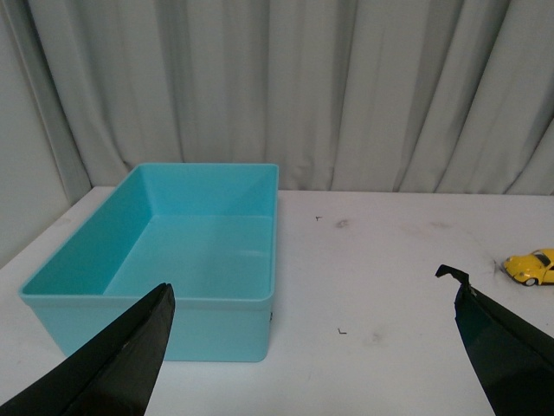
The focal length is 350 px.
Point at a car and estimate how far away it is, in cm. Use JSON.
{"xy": [531, 269], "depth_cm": 46.1}
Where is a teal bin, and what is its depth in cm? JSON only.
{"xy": [189, 225], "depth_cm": 59.9}
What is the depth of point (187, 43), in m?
0.547
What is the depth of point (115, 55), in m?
0.557
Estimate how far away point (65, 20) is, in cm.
51.1
